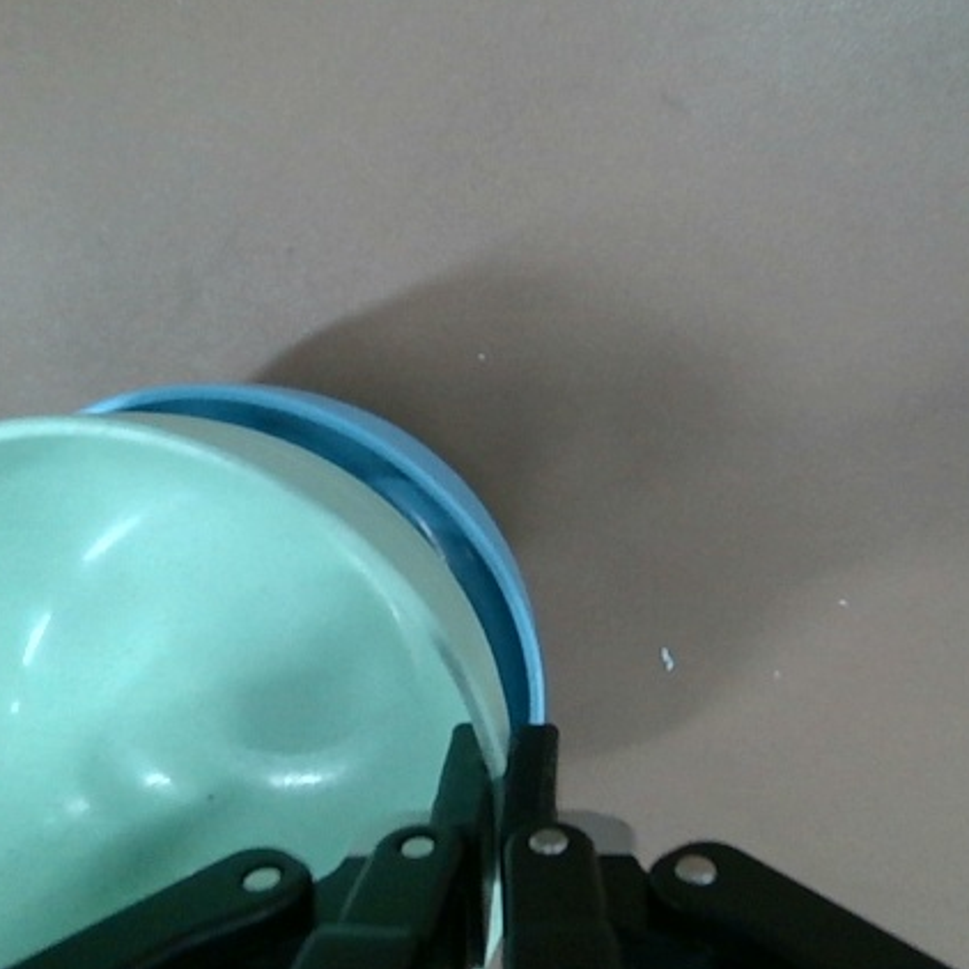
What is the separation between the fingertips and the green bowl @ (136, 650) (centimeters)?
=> It measures 9.1 centimeters.
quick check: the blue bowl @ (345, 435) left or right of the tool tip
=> Pretty sure it's left.
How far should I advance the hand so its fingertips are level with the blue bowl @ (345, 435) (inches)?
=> I'd say 1.1 inches.
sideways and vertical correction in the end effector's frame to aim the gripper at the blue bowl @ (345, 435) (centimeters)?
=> The gripper should go 3.4 centimeters left and 6.0 centimeters up.
